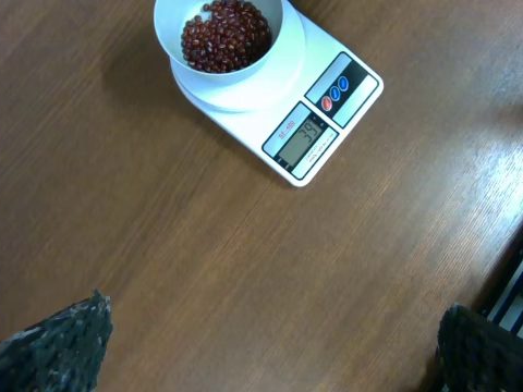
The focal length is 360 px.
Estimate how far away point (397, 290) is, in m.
0.38
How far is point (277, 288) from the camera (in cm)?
37.6
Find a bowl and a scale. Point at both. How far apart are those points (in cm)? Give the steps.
Bowl: at (172, 22), depth: about 34.6 cm
Scale: at (291, 110), depth: about 37.7 cm
Gap in the image plane: about 14.2 cm
Depth gap = 37.7 - 34.6 = 3.1 cm
Straight-line distance = sqrt(gap in the image plane^2 + depth gap^2) = sqrt(14.2^2 + 3.1^2) = 14.5 cm
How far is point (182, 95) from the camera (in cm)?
40.3
